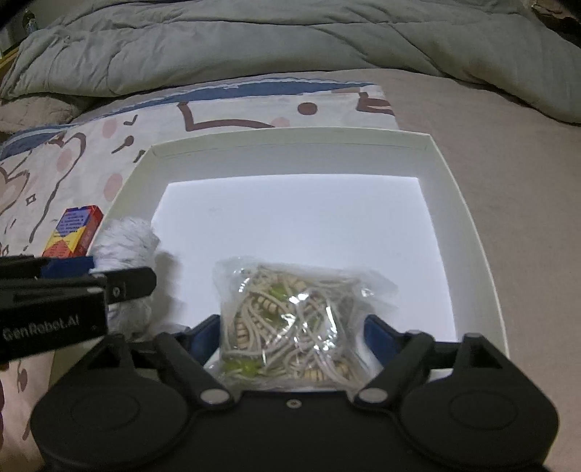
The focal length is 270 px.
is the spot at pixel <130, 53> more distant from the lens than the spot at pixel <468, 173>
Write 1 for yes and 0 for no.
1

Give me the depth of the spot at pixel <272, 161>.
about 24.0 centimetres

How far from the camera would you say the spot at pixel <260, 137> is?
about 22.3 centimetres

Which sits in front relative to the camera, the spot at pixel <183, 378> or the spot at pixel <410, 281>?
the spot at pixel <183, 378>

Give the depth of the spot at pixel <414, 247> relative to the camera.
about 20.0 centimetres

Any idea how far the spot at pixel <260, 137> is from the spot at pixel <183, 378>?
about 21.1 centimetres

what is distance between the spot at pixel <410, 281> and the spot at pixel <414, 247>
about 3.1 centimetres

